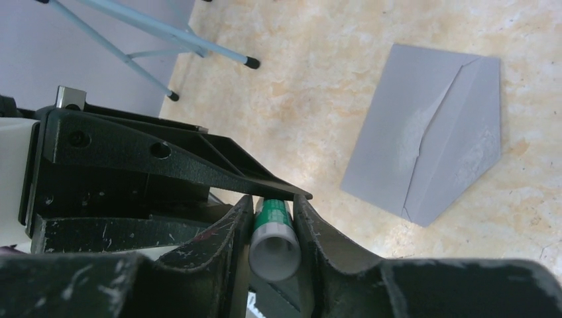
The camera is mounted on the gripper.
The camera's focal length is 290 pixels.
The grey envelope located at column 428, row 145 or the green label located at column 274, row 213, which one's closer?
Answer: Looks like the green label.
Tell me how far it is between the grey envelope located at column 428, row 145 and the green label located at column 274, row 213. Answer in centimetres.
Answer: Close to 31.1 cm.
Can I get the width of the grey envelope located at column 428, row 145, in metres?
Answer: Looks like 0.166 m.
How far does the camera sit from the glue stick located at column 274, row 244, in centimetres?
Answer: Its depth is about 10.9 cm.
